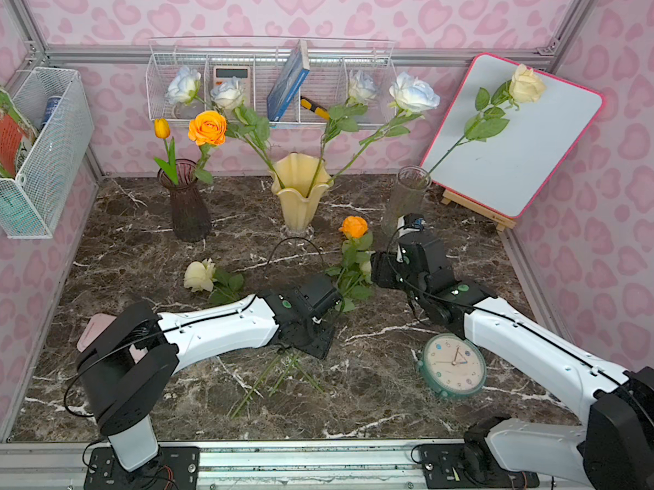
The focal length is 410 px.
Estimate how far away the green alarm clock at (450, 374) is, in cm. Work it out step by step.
Endpoints: (417, 365), (483, 383)
Actual size ~ 13.0 cm
Size in pixels = sqrt((483 - 417)**2 + (383 - 365)**2) = 68 px
Depth = focal length * actual size / size in pixels = 410 * 13.0 / 68 = 78.4 cm
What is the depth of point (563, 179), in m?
0.986
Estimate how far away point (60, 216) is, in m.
0.851
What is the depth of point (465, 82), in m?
0.991
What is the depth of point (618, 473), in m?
0.418
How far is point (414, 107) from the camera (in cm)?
71.1
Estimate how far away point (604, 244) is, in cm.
86.8
